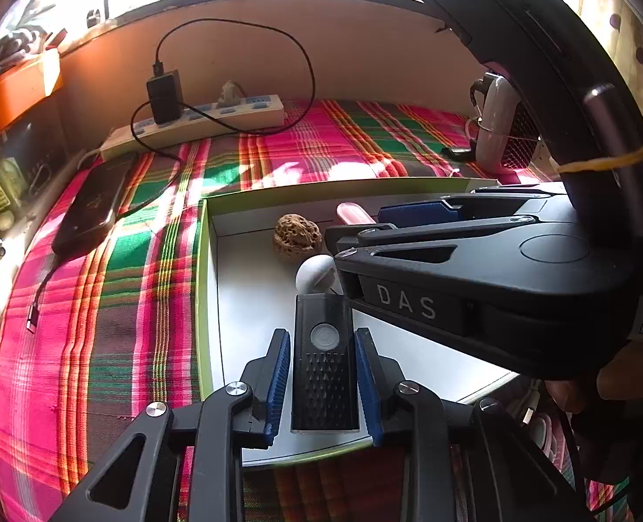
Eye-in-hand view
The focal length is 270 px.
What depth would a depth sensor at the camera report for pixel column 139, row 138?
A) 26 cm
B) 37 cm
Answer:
A) 26 cm
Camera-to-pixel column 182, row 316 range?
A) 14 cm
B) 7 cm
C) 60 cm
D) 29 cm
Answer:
A) 14 cm
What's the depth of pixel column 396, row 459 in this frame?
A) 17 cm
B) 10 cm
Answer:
B) 10 cm
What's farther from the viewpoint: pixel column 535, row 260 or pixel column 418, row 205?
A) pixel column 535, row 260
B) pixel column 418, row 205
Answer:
B) pixel column 418, row 205
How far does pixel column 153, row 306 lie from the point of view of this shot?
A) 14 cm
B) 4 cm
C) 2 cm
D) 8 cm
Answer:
A) 14 cm
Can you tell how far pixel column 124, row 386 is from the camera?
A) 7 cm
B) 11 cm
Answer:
B) 11 cm
